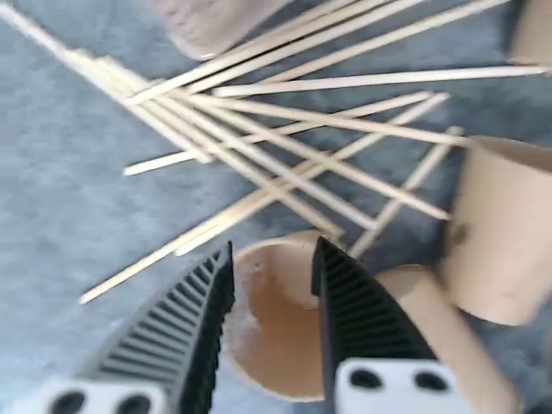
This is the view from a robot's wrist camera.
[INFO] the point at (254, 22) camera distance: 224 mm
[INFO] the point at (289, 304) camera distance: 238 mm
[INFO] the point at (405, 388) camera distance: 72 mm
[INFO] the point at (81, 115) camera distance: 247 mm
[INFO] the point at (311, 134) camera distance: 238 mm
